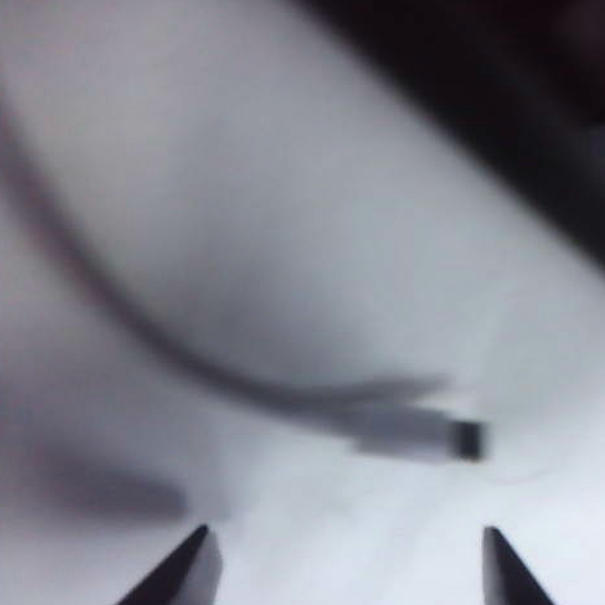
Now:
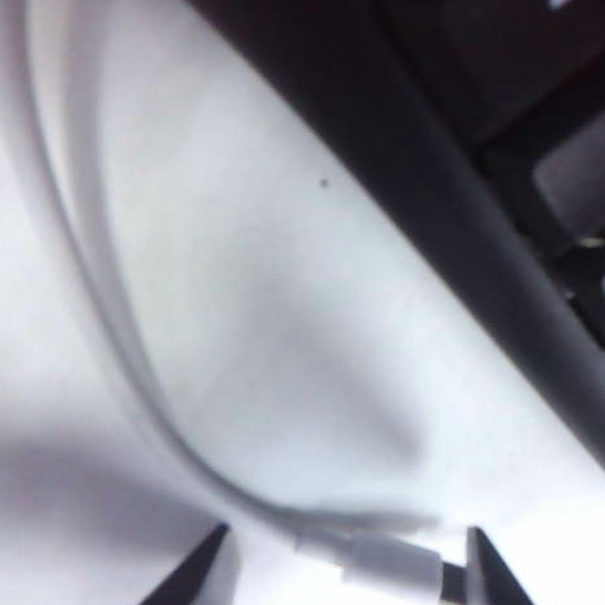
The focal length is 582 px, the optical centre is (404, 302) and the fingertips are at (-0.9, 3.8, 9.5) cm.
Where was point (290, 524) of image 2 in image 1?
[288, 405]
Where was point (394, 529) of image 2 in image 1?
[405, 396]
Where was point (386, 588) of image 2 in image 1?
[396, 455]
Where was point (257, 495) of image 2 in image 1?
[246, 376]
